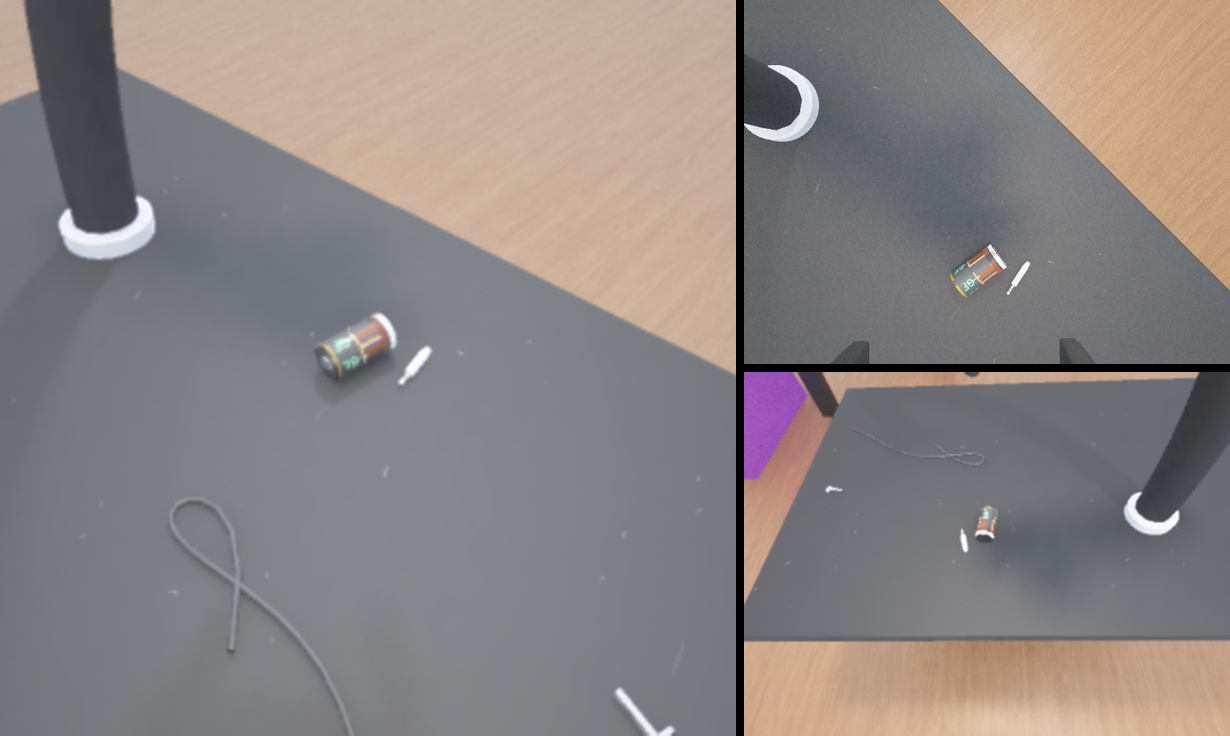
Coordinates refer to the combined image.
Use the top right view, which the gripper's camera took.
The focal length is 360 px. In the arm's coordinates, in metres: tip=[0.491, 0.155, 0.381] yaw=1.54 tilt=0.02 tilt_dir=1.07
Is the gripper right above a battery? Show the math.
Battery: at (978, 271)
Spot straight below the gripper: (976, 240)
Offset right in the image ~ 0.003 m
Offset up in the image ~ -0.030 m
Image right, in the arm's axes = (cos(yaw), sin(yaw)) = (cos(1.54), sin(1.54)) = (0.031, 1.000)
Image up, in the arm's axes = (-sin(yaw), cos(yaw)) = (-1.000, 0.031)
Move = offset right * image right + offset up * image up = 0.003 * (0.031, 1.000) + (-0.030) * (-1.000, 0.031) = (0.030, 0.002) m
Target = tip + move = (0.491, 0.155) + (0.030, 0.002) = (0.521, 0.157) m
Length of the move = sqrt(0.030**2 + 0.002**2) = 0.030 m
Lined up (within 0.02 m)? 0.030 >= 0.02, so no
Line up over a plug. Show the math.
Plug: at (1019, 276)
Spot straight below the gripper: (976, 240)
Offset right in the image ~ 0.052 m
Offset up in the image ~ -0.043 m
Image right, in the arm's axes = (cos(yaw), sin(yaw)) = (cos(1.54), sin(1.54)) = (0.031, 1.000)
Image up, in the arm's axes = (-sin(yaw), cos(yaw)) = (-1.000, 0.031)
Move = offset right * image right + offset up * image up = 0.052 * (0.031, 1.000) + (-0.043) * (-1.000, 0.031) = (0.045, 0.051) m
Target = tip + move = (0.491, 0.155) + (0.045, 0.051) = (0.536, 0.206) m
Length of the move = sqrt(0.045**2 + 0.051**2) = 0.068 m
Lined up before moving (within 0.02 m)? 0.068 >= 0.02, so no
